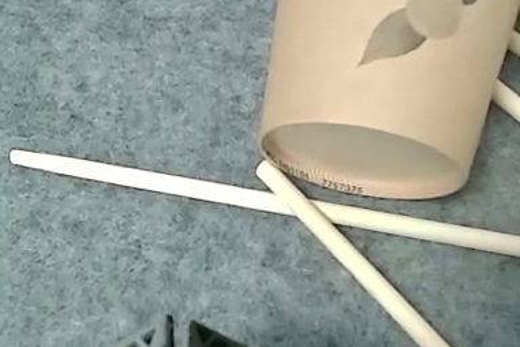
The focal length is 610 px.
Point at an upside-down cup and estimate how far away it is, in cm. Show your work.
Position in the image: (403, 43)
Edges: (276, 24), (503, 57)
Size in the image = √((503 - 276)² + (57 - 24)²) = 229 px
Physical size ≈ 5.2 cm
Depth = focal length · physical size / size in the image = 610 · 5.2 / 229 = 13.9 cm
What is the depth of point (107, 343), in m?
0.162
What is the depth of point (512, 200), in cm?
17.1
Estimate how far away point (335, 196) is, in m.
0.173
